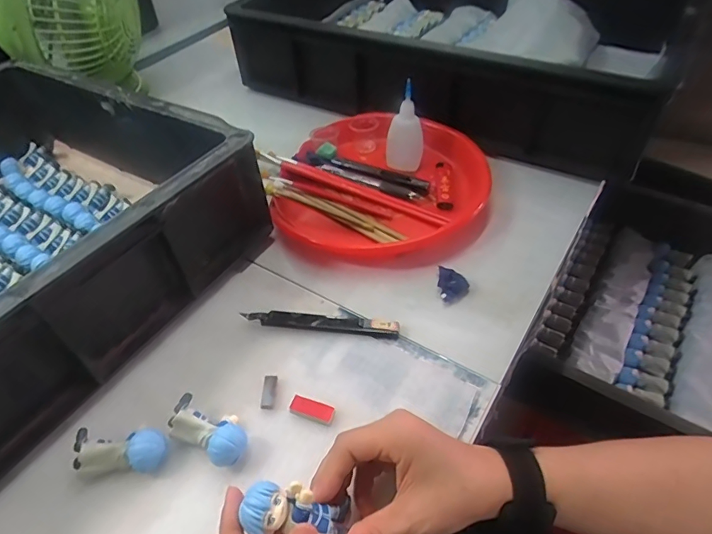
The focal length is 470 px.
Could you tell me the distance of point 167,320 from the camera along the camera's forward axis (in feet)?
1.41

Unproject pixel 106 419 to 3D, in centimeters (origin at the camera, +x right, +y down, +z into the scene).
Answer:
(-19.5, 11.9, 36.4)

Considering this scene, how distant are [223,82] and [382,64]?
0.28 metres

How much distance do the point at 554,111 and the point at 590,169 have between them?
82mm

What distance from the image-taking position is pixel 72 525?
1.038 feet

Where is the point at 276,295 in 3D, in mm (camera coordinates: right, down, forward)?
(-78, 27, 454)

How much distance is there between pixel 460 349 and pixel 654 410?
0.899 feet

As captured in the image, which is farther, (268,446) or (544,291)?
(544,291)

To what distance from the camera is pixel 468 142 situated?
1.853ft

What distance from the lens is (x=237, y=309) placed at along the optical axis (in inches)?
16.98

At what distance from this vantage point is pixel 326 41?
0.60m

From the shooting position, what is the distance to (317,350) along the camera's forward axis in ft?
1.31

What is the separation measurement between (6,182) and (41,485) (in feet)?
1.32

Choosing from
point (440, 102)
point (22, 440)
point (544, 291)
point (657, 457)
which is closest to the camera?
point (657, 457)

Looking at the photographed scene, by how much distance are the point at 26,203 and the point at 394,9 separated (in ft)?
2.35

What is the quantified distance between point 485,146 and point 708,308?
1.359 feet

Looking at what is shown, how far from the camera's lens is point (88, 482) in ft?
1.08

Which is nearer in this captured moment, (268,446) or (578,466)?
(578,466)

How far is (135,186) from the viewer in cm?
57.8

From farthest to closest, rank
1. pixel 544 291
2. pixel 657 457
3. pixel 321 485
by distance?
pixel 544 291
pixel 657 457
pixel 321 485

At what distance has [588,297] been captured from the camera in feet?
2.29

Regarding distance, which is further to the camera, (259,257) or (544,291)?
(259,257)

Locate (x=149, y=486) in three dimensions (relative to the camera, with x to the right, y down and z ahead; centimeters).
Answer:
(-14.6, 15.6, 33.0)
